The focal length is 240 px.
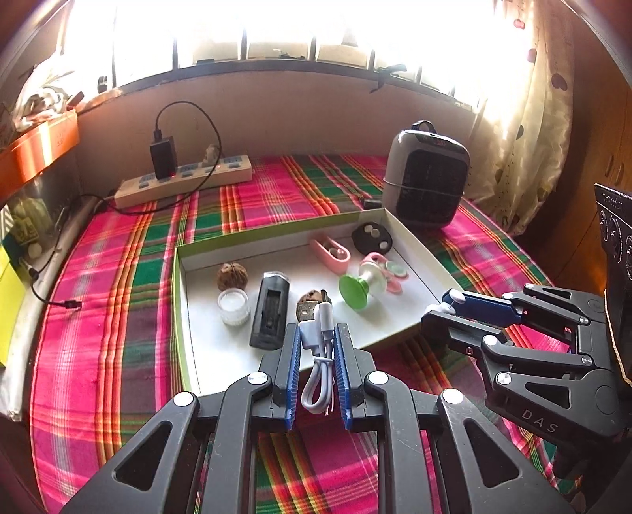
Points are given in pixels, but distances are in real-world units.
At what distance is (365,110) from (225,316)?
0.526 m

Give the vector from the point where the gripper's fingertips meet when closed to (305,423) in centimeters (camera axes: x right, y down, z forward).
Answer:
(-0.7, 7.2, 1.4)

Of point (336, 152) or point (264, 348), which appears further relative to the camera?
point (336, 152)

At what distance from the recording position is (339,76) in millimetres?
396

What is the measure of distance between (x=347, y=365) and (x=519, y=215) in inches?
36.04

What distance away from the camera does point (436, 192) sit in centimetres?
27.9

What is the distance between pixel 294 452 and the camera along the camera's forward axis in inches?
5.07

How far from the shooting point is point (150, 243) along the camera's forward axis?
0.258 m

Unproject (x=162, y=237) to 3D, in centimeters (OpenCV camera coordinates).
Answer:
(-19.8, -4.0, 26.8)

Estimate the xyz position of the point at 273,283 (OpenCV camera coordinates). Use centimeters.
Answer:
(-3.6, 1.2, 20.2)

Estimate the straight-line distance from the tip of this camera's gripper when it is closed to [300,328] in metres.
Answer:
0.010

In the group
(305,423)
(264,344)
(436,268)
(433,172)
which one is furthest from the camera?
(433,172)

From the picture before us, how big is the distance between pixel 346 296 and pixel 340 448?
130 mm

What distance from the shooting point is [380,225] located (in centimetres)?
27.1

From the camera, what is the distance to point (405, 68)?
385mm

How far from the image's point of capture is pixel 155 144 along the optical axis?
29.3 centimetres

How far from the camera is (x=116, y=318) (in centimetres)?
17.9

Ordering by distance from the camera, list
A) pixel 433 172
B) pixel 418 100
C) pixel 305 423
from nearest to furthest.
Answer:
pixel 305 423
pixel 433 172
pixel 418 100

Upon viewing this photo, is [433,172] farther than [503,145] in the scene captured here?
No

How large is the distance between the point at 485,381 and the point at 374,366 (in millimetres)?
61

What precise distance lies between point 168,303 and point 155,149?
0.899 ft

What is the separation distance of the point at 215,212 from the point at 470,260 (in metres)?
0.363

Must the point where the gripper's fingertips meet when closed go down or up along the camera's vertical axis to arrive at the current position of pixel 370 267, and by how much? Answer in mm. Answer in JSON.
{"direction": "up", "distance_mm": 36}

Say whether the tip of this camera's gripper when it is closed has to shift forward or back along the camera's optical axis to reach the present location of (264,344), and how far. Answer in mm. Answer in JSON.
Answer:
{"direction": "forward", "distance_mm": 42}

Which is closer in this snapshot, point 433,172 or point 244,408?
point 244,408

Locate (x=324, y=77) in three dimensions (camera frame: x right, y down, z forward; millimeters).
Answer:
(18, -397, 391)

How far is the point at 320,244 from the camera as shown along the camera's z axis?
0.818 feet
